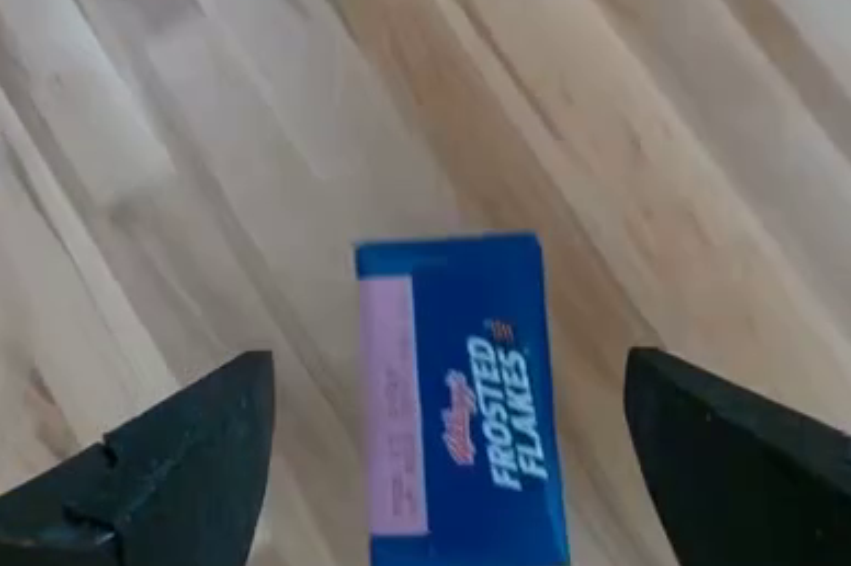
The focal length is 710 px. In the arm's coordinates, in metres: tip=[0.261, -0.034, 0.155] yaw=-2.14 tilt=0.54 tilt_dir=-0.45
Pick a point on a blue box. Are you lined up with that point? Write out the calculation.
Blue box: pixel (450, 402)
Going straight down, the gripper lands at: (455, 378)
Error right in the image ≈ -0.001 m
Error up in the image ≈ -0.006 m
Image right, in the arm's axes = (cos(yaw), sin(yaw)) = (cos(-2.14), sin(-2.14)) = (-0.539, -0.842)
Image up, in the arm's axes = (-sin(yaw), cos(yaw)) = (0.842, -0.539)
Move = error right · image right + error up · image up = -0.001 · (-0.539, -0.842) + (-0.006) · (0.842, -0.539) = (-0.005, 0.004) m
Goal = tip + move = (0.261, -0.034) + (-0.005, 0.004) = (0.256, -0.030) m
Distance to move = √((-0.005)² + 0.004²) = 0.006 m
Lined up (within 0.02 m)? 0.006 < 0.02, so yes
